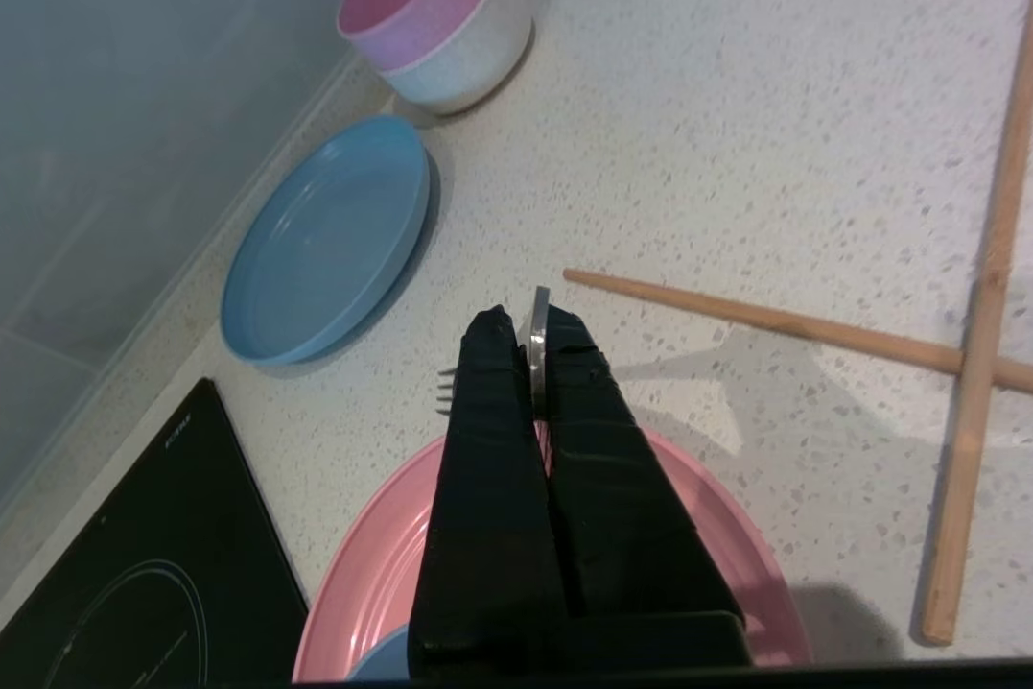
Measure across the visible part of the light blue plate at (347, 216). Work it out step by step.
True size ~ 20.5 cm
Edge pixels: (250, 362), (409, 124)
Apparent size = sqrt((409 - 250)**2 + (362 - 124)**2) = 286 px
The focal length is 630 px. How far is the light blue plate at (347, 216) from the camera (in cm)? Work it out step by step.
Depth = focal length * true size / apparent size = 630 * 20.5 / 286 = 45.2 cm
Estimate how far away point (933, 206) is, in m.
0.226
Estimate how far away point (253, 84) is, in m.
0.527
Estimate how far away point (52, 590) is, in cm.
50.7
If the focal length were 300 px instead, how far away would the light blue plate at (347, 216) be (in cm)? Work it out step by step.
Depth = focal length * true size / apparent size = 300 * 20.5 / 286 = 21.5 cm
